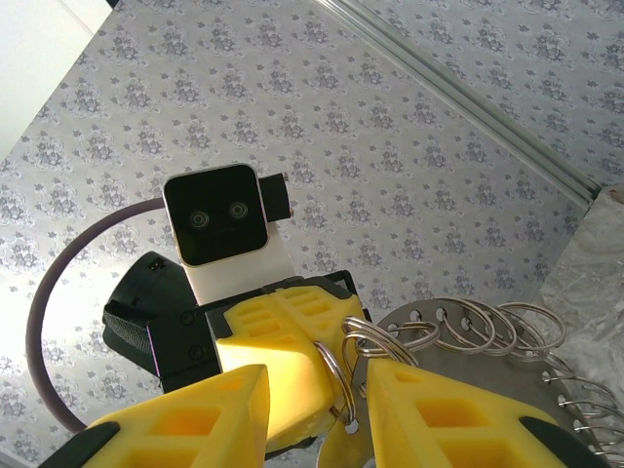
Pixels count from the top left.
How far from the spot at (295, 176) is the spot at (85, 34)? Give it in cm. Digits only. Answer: 230.8
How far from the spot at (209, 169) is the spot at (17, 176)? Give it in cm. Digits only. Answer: 68.0
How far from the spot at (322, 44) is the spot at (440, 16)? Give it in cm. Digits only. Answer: 21.9
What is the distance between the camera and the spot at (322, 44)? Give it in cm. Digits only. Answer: 71.8
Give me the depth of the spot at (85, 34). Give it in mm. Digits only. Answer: 2256
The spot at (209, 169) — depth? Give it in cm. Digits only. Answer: 17.5
